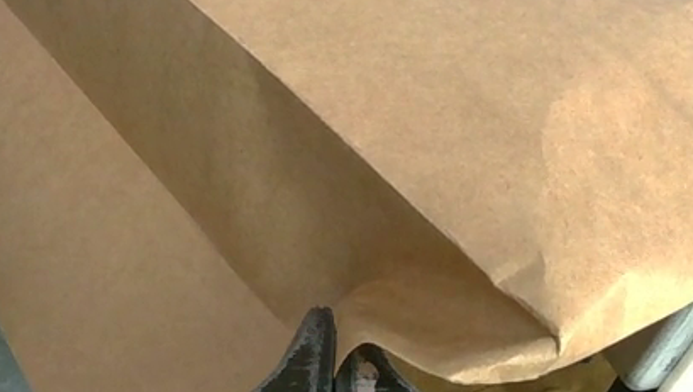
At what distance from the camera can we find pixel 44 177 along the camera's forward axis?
210 mm

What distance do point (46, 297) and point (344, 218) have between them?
11.9 cm

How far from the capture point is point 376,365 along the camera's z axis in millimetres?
108

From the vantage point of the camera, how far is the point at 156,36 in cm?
16.1

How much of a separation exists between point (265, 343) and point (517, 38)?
8.3cm

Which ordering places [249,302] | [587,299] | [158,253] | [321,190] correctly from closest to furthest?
[587,299], [321,190], [249,302], [158,253]

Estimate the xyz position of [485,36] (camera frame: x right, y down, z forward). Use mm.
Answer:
(29, -33, 154)

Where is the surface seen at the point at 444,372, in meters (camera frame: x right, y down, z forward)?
(0.014, 0.026, 0.107)

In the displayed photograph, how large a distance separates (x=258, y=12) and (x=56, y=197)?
0.307 feet

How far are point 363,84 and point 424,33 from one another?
0.94 inches

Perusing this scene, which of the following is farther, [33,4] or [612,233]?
[33,4]

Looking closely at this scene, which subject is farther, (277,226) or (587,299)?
(277,226)

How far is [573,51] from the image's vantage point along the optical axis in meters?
0.15

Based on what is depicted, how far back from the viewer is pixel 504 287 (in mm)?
107

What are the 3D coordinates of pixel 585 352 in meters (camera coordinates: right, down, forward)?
(0.036, 0.024, 0.109)

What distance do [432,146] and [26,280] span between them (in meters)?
0.14

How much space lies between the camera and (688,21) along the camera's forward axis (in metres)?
0.18

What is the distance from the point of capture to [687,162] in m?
0.14

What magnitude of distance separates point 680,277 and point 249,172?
0.268 ft

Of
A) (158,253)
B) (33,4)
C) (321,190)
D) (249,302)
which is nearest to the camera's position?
(321,190)

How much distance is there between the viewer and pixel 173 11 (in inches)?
6.04

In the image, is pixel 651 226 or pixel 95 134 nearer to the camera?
pixel 651 226

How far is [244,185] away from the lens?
0.492 feet
